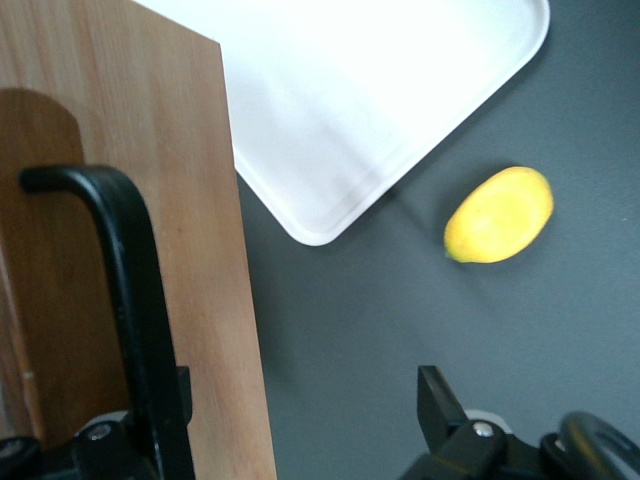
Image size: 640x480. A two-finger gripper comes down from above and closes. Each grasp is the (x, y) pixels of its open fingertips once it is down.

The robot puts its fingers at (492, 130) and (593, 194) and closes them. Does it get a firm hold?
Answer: No

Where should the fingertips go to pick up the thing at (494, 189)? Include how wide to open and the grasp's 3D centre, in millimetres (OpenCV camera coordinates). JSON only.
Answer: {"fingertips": [[461, 182], [529, 251]], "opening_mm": 75, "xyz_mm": [134, -19, 303]}

